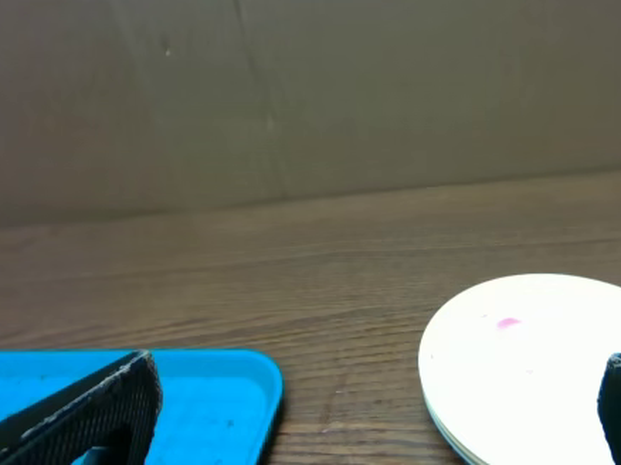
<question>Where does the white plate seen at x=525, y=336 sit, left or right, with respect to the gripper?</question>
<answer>Right.</answer>
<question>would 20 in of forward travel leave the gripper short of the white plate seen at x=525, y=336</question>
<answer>Nope.</answer>
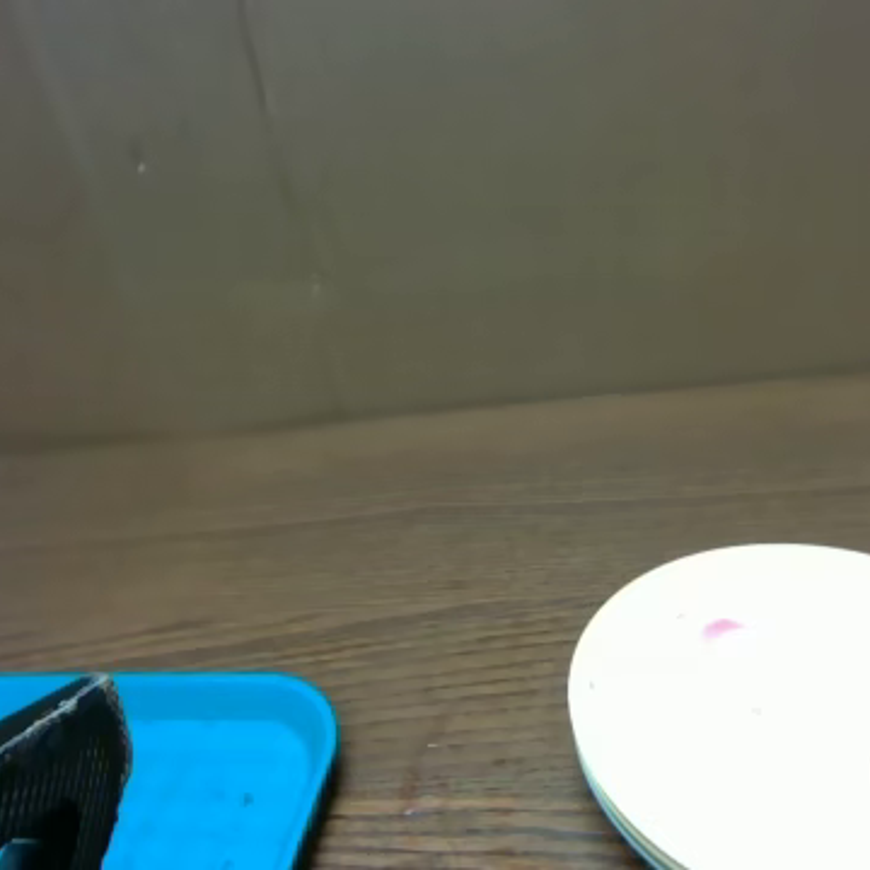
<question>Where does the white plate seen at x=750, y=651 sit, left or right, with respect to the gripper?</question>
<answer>Right.</answer>
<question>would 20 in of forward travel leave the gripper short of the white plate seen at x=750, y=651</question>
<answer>Nope.</answer>
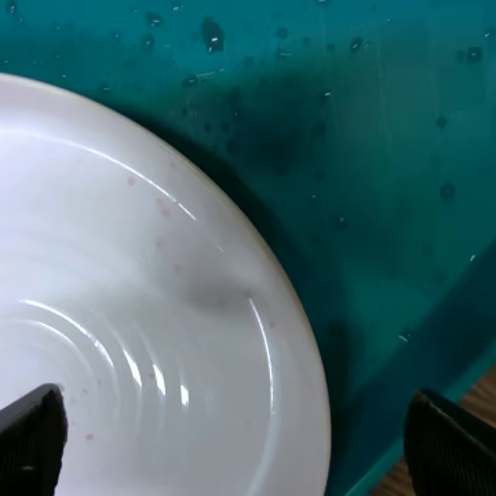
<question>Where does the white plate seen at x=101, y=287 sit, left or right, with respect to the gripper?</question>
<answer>Left.</answer>
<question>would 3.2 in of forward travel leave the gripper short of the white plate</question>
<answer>Nope.</answer>
